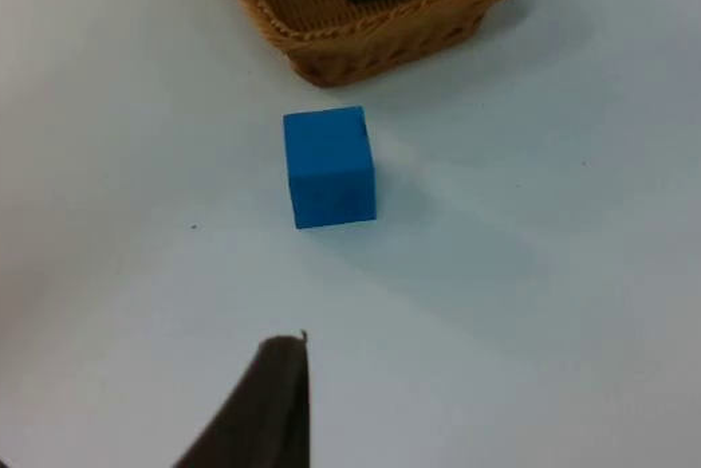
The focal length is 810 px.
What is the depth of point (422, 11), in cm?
51.4
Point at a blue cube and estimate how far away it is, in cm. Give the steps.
Pixel: (327, 152)
Edge pixels: (323, 111), (337, 223)
Apparent size = √((337 - 323)² + (223 - 111)²) = 113 px
Actual size ≈ 6.6 cm
Distance = focal length × actual size / apparent size = 810 × 6.6 / 113 = 47.3 cm
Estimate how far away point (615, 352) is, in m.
0.42
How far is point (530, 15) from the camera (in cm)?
60.3
